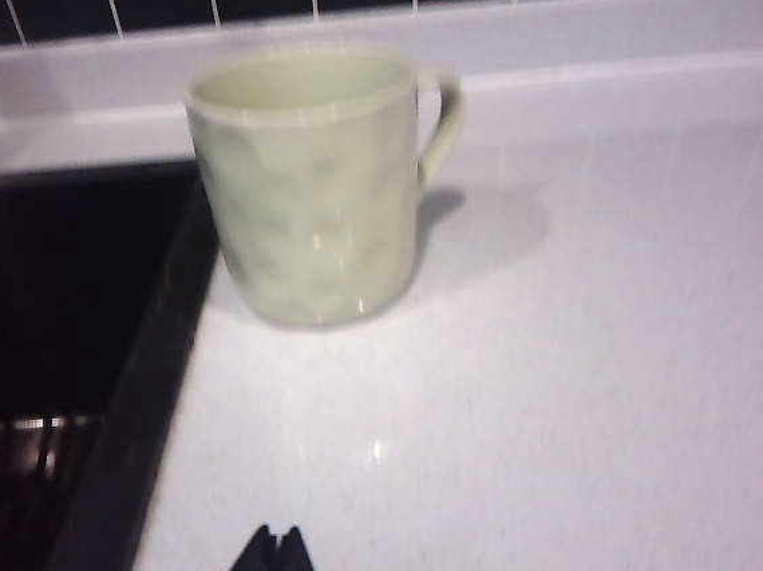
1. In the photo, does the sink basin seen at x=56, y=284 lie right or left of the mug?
Left
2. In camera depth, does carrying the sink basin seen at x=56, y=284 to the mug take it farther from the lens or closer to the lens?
Closer
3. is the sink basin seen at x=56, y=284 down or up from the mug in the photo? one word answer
Down
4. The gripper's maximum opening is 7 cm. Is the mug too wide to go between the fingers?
Yes
